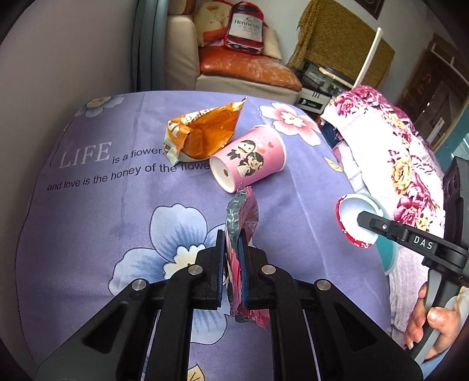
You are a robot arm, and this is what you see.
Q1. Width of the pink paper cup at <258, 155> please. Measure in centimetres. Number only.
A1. 5.8

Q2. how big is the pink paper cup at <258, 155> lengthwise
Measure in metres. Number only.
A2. 0.103

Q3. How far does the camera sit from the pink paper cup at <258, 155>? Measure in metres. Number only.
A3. 0.214

